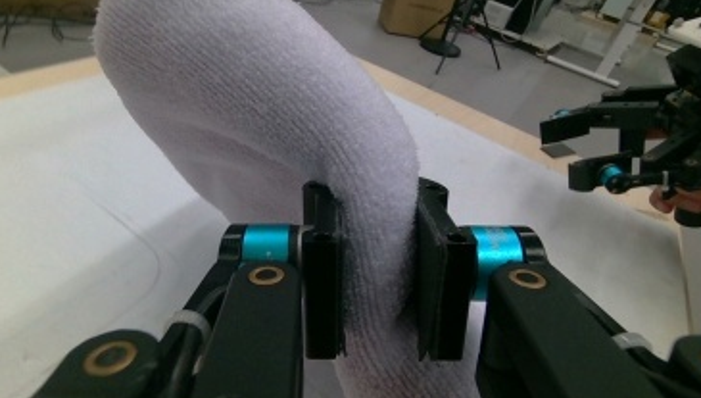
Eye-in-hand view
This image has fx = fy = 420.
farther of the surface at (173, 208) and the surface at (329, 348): surface at (173, 208)
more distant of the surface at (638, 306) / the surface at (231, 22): surface at (638, 306)
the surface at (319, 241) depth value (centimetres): 8
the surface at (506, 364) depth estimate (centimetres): 7
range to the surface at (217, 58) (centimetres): 8
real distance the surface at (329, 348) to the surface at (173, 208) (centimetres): 22
